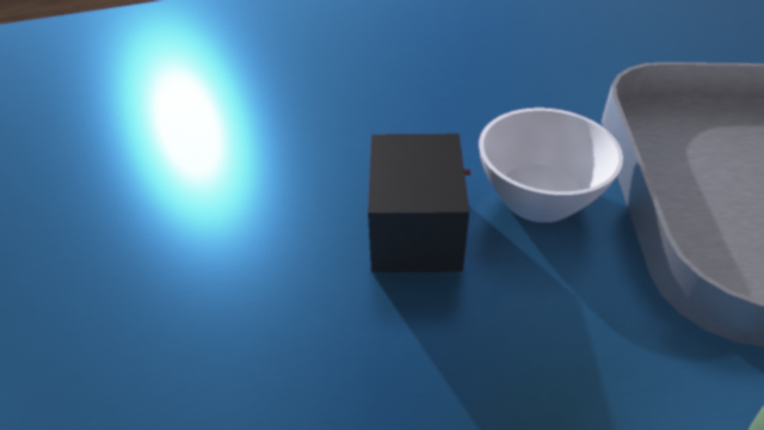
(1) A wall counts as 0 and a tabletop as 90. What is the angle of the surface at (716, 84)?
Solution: about 0 deg
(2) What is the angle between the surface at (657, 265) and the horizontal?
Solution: about 90 deg
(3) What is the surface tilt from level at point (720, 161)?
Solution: about 0 deg
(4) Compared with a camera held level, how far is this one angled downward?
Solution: about 44 deg
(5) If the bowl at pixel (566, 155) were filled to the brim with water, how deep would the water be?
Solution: about 1.5 inches
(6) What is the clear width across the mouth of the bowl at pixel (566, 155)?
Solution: about 3.6 inches
